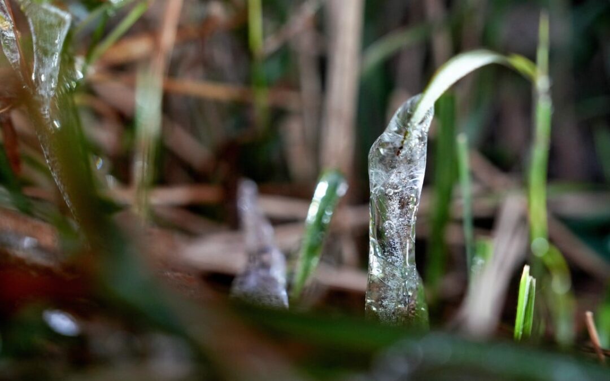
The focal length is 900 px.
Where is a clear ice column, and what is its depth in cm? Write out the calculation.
Position in the image: (396, 220)
Opposite edges: (393, 322), (409, 99)
Apparent size = sqrt((409 - 393)**2 + (322 - 99)**2) = 224 px
Actual size ~ 3.1 cm
Distance = focal length * actual size / apparent size = 900 * 3.1 / 224 = 12.5 cm
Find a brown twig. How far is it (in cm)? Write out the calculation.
Position in the image: (210, 90)
Opposite edges: (89, 75), (299, 101)
Apparent size = sqrt((299 - 89)**2 + (101 - 75)**2) = 212 px
Actual size ~ 5.4 cm
Distance = focal length * actual size / apparent size = 900 * 5.4 / 212 = 22.9 cm
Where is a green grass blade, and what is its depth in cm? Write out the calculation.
Position in the image: (537, 202)
Opposite edges: (542, 14), (562, 344)
Apparent size = sqrt((562 - 542)**2 + (344 - 14)**2) = 331 px
Actual size ~ 6.1 cm
Distance = focal length * actual size / apparent size = 900 * 6.1 / 331 = 16.6 cm
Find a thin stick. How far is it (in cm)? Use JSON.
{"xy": [594, 336], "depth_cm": 13.6}
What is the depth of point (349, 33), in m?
0.218
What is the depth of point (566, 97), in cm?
25.6
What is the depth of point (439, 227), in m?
0.172
